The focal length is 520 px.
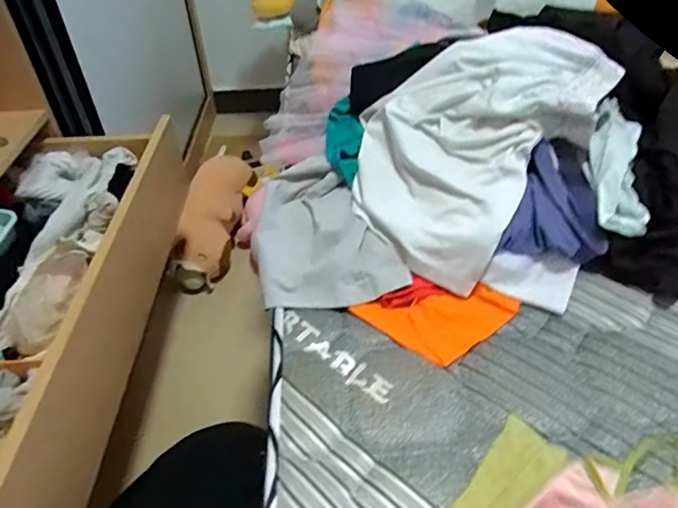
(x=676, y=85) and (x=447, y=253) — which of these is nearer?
(x=447, y=253)

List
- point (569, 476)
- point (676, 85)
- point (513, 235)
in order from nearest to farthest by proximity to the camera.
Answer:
point (569, 476) < point (513, 235) < point (676, 85)

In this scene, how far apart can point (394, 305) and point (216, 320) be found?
83.8 cm

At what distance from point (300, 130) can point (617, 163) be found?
53.4 cm

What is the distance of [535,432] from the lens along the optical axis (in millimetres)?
482

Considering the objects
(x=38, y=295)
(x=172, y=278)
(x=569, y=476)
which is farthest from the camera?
(x=172, y=278)

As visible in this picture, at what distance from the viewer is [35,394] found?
0.582m

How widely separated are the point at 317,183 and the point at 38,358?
443 mm

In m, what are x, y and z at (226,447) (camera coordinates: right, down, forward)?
(-0.111, 0.191, 0.515)

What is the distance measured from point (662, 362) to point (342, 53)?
2.471ft

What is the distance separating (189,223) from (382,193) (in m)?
0.776

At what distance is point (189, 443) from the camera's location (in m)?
0.537

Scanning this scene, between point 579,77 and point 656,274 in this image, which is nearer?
point 656,274

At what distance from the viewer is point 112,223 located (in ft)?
2.587

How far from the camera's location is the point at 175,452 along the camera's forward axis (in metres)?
0.534

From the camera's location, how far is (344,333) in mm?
604

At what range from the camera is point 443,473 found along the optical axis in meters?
0.474

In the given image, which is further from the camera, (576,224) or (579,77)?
(579,77)

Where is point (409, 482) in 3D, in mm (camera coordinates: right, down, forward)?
(63, 205, 469)

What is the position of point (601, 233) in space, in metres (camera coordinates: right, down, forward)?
(0.323, -0.026, 0.649)

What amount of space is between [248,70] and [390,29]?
123.8 cm

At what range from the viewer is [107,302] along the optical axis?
76.0 cm

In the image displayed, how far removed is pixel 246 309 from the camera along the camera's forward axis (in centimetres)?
139.6
